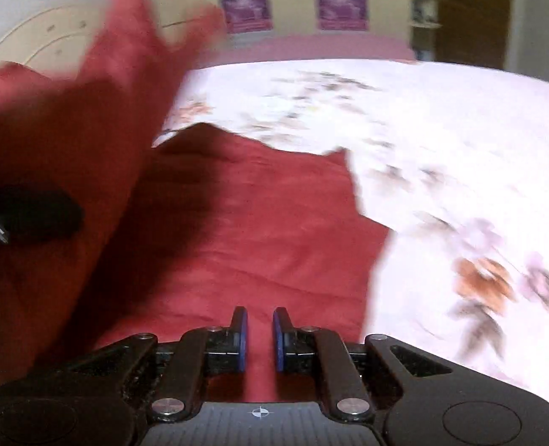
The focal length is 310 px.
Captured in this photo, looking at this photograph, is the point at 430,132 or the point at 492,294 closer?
the point at 492,294

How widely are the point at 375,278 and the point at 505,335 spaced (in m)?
0.119

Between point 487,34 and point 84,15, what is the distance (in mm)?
3199

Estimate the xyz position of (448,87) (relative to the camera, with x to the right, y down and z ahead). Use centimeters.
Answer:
(33.2, -26.1, 49.6)

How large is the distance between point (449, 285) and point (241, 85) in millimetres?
508

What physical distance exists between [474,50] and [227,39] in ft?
7.305

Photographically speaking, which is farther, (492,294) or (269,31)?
(269,31)

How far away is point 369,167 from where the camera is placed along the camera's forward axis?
33.5 centimetres

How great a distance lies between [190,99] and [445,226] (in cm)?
48.7

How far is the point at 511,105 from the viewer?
0.443m

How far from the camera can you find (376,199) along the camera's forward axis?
29.5cm

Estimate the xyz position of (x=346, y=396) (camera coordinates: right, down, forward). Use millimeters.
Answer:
(16, 38, 60)

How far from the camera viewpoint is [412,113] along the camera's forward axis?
1.394 feet

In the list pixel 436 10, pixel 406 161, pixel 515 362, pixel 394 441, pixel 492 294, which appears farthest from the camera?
pixel 436 10

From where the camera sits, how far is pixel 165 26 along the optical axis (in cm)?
211.3

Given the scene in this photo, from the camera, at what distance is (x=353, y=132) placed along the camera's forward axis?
15.68 inches

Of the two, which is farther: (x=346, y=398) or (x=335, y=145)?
(x=335, y=145)

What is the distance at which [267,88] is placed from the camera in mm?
542

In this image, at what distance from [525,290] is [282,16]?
2.423m

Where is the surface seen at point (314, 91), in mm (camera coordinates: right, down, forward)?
(71, -230, 514)

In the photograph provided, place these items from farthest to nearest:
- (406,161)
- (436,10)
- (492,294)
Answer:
(436,10)
(406,161)
(492,294)

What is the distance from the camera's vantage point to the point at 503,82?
0.531 m

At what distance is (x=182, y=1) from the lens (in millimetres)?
1955
